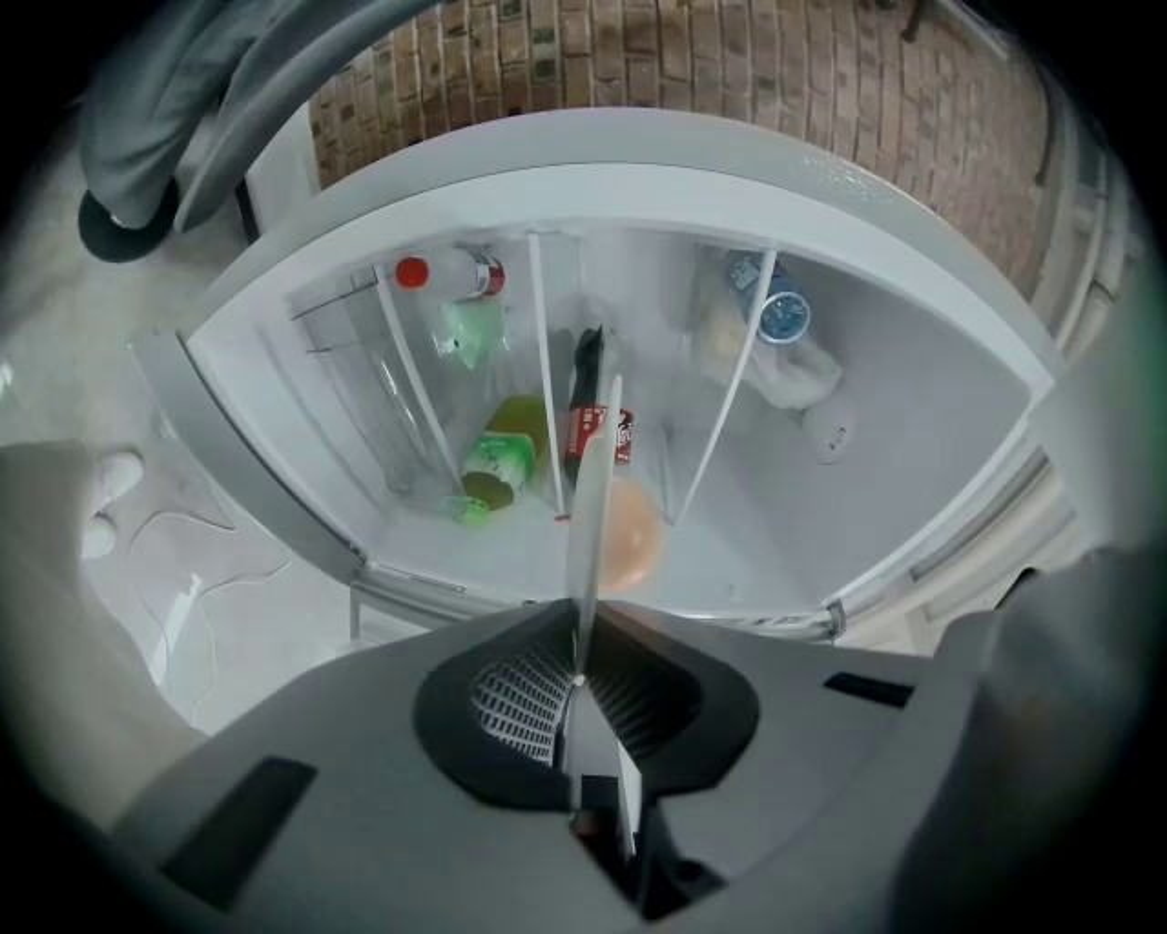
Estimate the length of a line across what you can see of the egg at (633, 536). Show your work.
Physical size ≈ 5.3 cm
Opposite edges: (628, 588), (639, 483)
Apparent size = √((639 − 628)² + (588 − 483)²) = 106 px
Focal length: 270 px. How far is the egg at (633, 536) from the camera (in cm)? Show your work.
Depth = focal length × physical size / apparent size = 270 × 5.3 / 106 = 13.5 cm
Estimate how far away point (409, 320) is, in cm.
44.7
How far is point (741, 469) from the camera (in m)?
0.540
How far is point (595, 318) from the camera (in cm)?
47.8
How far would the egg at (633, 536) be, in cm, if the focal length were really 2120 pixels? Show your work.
Depth = focal length × physical size / apparent size = 2120 × 5.3 / 106 = 106.0 cm
